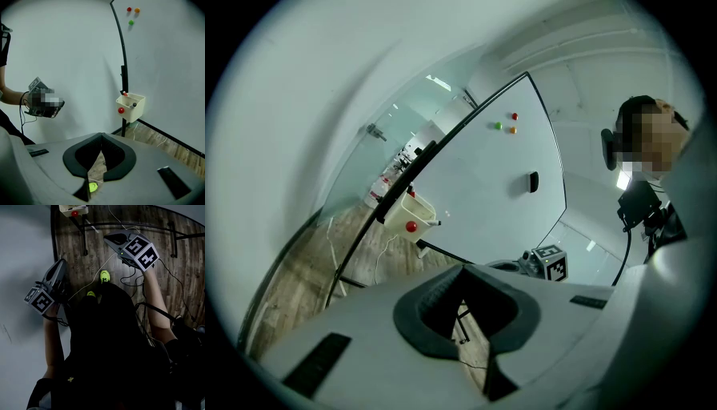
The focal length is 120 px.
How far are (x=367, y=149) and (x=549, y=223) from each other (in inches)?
65.49

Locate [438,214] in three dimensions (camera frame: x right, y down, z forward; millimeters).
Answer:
(-82, 43, 458)

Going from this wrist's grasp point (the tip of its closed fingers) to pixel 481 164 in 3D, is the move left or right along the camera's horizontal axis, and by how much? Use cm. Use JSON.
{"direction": "right", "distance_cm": 7.2}

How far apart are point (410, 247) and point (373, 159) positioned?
1.303m

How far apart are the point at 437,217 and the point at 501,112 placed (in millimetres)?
478

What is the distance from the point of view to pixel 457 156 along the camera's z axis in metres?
0.396

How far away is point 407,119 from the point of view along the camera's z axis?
0.987 m

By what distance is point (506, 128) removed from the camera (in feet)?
1.373

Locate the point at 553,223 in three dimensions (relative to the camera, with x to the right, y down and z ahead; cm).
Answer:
(86.6, 18.7, 95.2)

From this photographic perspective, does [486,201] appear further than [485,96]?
No

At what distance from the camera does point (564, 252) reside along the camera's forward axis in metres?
0.192

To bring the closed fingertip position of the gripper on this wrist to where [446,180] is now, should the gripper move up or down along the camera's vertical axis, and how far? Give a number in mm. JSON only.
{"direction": "up", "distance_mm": 135}

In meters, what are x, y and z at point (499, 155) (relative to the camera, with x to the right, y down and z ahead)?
(0.160, -0.198, 0.455)

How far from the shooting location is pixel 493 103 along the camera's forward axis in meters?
0.360

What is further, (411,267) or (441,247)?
(411,267)

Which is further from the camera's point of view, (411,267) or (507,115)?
(411,267)

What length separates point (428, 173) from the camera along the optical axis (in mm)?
382

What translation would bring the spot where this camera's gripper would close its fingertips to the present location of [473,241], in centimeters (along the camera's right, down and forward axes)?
(5.8, 13.7, 48.2)

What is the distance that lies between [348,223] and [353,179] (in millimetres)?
536

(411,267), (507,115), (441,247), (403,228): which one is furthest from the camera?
(411,267)

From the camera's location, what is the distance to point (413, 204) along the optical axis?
0.350 meters

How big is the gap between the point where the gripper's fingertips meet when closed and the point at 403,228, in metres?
0.258

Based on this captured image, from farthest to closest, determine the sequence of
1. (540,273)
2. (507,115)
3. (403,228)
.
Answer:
(507,115) → (403,228) → (540,273)

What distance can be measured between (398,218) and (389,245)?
139.5 cm

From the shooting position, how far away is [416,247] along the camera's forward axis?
180.5 cm

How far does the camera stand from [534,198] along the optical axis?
0.659 metres

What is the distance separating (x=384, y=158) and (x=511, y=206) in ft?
4.556
